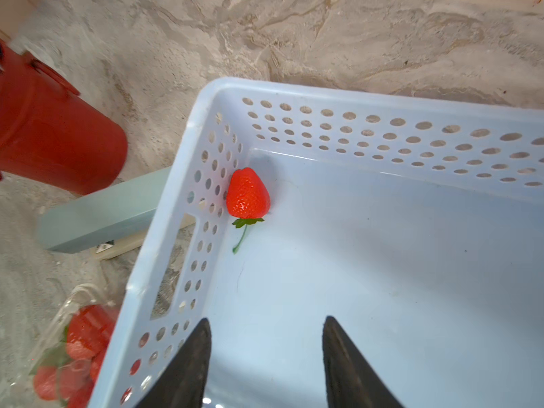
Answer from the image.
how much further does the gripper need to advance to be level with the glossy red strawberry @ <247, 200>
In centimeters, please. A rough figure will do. Roughly 10 centimeters.
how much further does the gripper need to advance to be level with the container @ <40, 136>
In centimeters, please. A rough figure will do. Roughly 13 centimeters.
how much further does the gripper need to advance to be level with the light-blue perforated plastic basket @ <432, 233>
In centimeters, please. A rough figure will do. Roughly 9 centimeters.
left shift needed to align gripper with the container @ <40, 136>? yes
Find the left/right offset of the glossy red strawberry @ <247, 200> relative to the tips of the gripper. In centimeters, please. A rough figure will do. Around 2 centimeters to the left.
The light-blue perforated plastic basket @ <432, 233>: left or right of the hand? I'd say right.
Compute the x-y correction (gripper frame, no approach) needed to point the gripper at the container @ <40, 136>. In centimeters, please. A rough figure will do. Move the gripper 19 centimeters to the left and 5 centimeters up.
